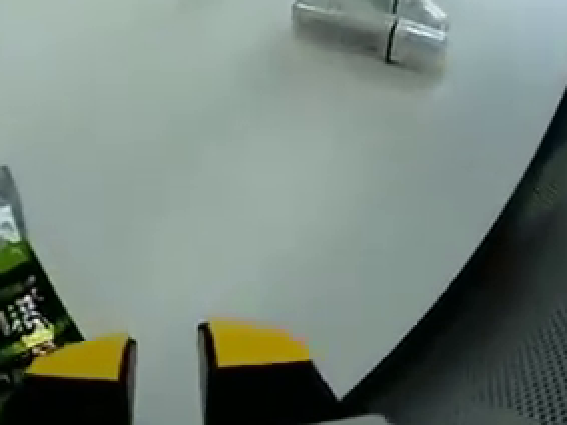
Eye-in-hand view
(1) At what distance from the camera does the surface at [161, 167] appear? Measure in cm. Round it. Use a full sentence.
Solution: Relative to the camera, the surface at [161, 167] sits at a depth of 25 cm.
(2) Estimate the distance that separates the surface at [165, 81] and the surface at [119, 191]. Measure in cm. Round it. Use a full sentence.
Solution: Going straight from the surface at [165, 81] to the surface at [119, 191] covers 10 cm.
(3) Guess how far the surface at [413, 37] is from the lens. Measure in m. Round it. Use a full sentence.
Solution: In this image, the depth of the surface at [413, 37] is roughly 0.28 m.
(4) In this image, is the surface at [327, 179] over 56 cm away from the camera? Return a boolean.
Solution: false
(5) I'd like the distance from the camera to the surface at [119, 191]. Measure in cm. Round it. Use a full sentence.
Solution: The z-distance from the camera to the surface at [119, 191] is 24 cm.
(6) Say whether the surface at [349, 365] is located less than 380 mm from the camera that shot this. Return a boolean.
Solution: true
